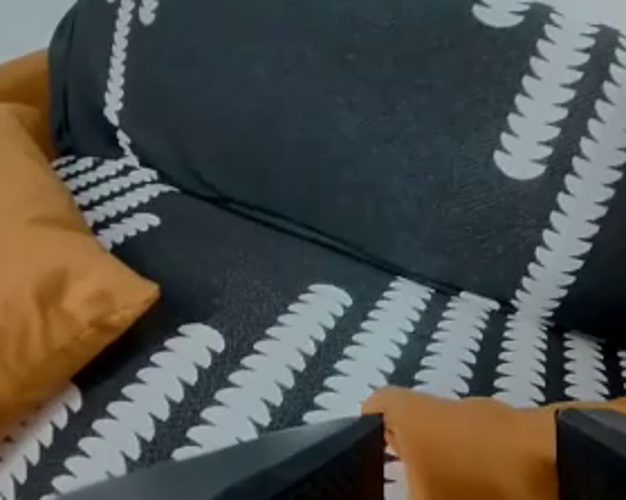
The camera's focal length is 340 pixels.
1. If you measured straight from pixel <304, 397> to the backrest at <427, 108> with a ruler, what would you get?
Straight line: 0.261m.
2. Measure pixel <429, 281> to pixel <418, 10>, straight line.
0.270m
3. The backrest at <427, 108> is how far from the camera?
Estimated at 0.280m.
4. I want to know how far pixel <304, 397> is from the camera.
0.256m or so.
5. between pixel <324, 32> and pixel <364, 463> which is further from camera
Pixel <324, 32>, I'd say.
